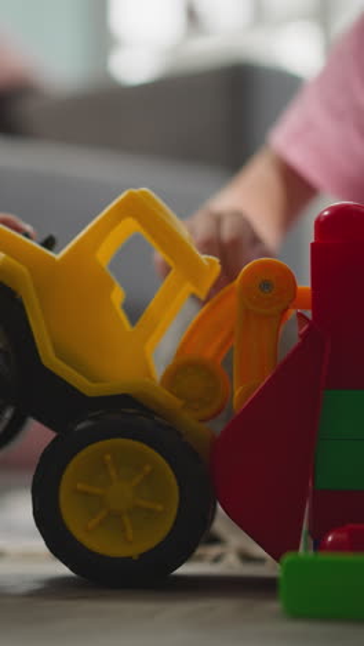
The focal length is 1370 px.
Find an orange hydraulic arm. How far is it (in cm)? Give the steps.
Position in the image: (237, 326)
Edge pixels: (186, 406), (287, 268)
Size in pixels = sqrt((287 - 186)^2 + (406 - 268)^2) = 171 px
True size ≈ 8.5 cm
Depth = focal length * true size / size in pixels = 1370 * 8.5 / 171 = 68.1 cm
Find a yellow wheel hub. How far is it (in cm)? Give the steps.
Position in the image: (119, 497)
Edge pixels: (66, 468), (171, 526)
Size in pixels = sqrt((171 - 66)^2 + (526 - 468)^2) = 120 px
True size ≈ 5.9 cm
Depth = focal length * true size / size in pixels = 1370 * 5.9 / 120 = 67.4 cm
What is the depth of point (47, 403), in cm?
68.5
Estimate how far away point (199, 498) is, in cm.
66.2
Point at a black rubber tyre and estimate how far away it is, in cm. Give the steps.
Position in the image: (182, 522)
Edge pixels: (32, 490), (213, 511)
Size in pixels = sqrt((213 - 32)^2 + (511 - 490)^2) = 182 px
True size ≈ 8.9 cm
Depth = focal length * true size / size in pixels = 1370 * 8.9 / 182 = 67.0 cm
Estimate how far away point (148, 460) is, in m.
0.667
